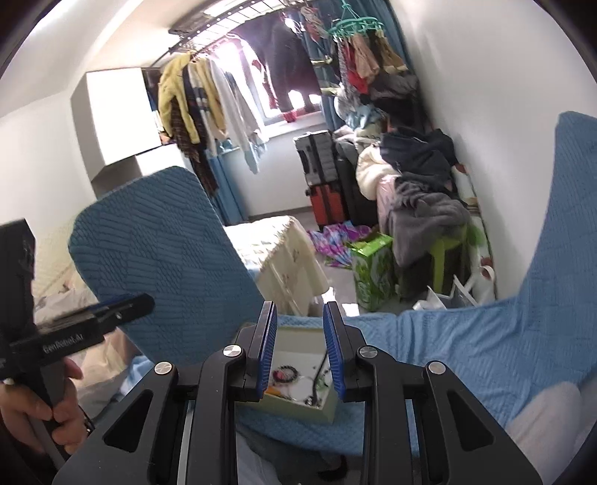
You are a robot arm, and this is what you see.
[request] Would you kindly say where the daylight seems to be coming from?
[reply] The window at the back
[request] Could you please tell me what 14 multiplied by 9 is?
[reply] It is 126.
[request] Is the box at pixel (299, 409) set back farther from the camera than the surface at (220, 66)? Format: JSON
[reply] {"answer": false}
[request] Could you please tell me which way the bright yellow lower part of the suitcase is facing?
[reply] That part is red, not yellow.
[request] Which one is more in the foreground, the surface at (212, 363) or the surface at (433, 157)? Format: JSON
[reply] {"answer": "surface at (212, 363)"}
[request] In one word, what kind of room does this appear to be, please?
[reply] Bedroom
